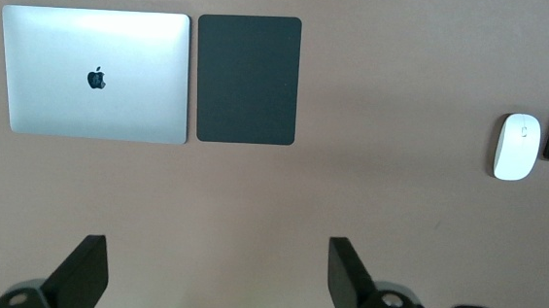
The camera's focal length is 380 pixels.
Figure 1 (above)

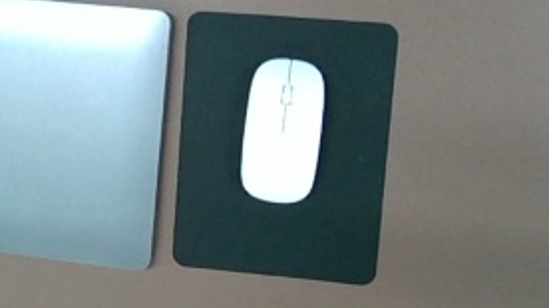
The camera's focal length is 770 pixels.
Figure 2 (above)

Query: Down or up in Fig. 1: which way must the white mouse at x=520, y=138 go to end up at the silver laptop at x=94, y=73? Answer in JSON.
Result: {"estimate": "up"}
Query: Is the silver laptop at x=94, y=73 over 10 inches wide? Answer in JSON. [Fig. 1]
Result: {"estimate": false}
